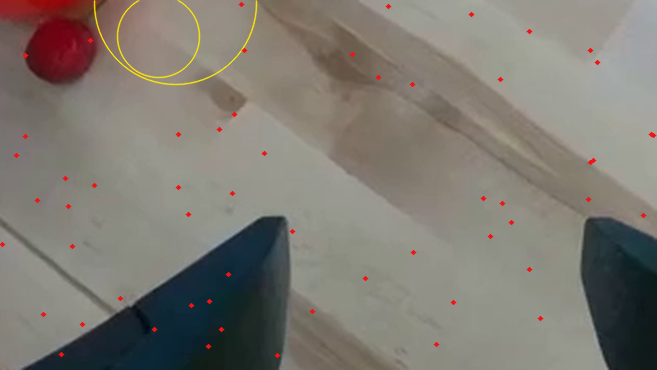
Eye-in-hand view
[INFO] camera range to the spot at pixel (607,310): 9.6 cm
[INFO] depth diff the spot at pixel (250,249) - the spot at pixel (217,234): -15.1 cm
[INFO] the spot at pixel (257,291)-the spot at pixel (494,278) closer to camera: The spot at pixel (257,291)
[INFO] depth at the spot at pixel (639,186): 24.3 cm
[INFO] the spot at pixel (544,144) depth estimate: 24.7 cm
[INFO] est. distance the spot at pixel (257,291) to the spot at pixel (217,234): 16.1 cm
